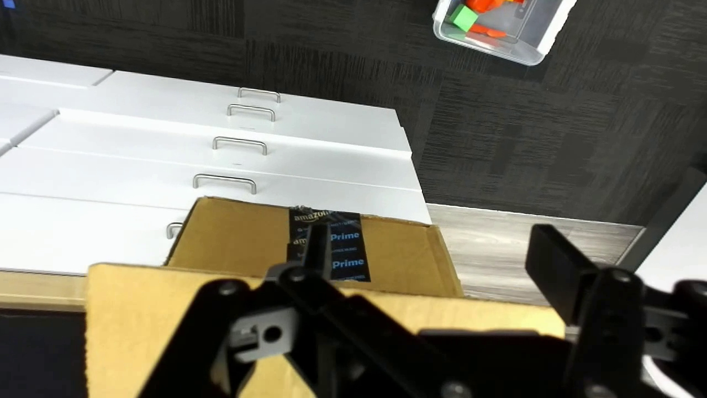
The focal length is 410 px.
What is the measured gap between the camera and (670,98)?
1.374 metres

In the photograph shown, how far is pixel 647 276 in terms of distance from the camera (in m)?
1.693

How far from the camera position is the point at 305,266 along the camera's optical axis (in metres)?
0.121

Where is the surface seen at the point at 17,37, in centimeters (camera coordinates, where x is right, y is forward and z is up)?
(-96.2, 115.2, 46.2)

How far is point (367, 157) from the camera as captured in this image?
939 mm

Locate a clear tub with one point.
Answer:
[496, 43]

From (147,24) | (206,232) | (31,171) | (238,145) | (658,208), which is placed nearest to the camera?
(206,232)

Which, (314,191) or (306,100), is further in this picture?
(306,100)

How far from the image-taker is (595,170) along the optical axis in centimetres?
152.1

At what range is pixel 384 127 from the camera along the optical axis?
1.080 metres

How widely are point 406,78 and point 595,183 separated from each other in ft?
2.845

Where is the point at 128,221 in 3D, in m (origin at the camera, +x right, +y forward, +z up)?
(-0.351, 0.627, -0.033)

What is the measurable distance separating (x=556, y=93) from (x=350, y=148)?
81.0 cm

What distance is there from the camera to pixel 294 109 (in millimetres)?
1079

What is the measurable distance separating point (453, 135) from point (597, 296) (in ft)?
4.437

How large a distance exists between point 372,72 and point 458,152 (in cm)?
42.5

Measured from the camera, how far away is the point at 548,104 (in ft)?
4.461

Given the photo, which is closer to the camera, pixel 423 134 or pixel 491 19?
pixel 491 19
